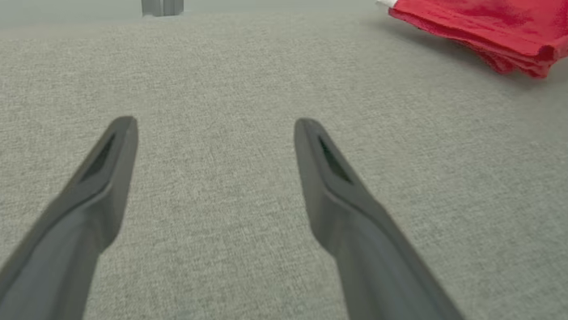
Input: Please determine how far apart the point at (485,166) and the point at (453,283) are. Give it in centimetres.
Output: 8.7 centimetres
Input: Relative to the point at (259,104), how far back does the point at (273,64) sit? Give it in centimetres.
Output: 4.6 centimetres
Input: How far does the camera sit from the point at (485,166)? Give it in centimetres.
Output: 25.4 centimetres
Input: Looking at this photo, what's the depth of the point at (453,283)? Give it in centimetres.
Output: 19.7 centimetres
